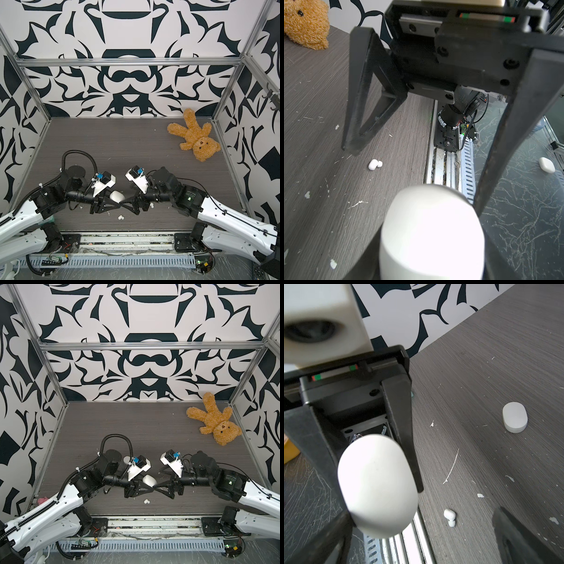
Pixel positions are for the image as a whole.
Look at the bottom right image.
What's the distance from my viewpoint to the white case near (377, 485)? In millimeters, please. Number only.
90
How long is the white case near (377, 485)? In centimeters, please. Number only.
5.8
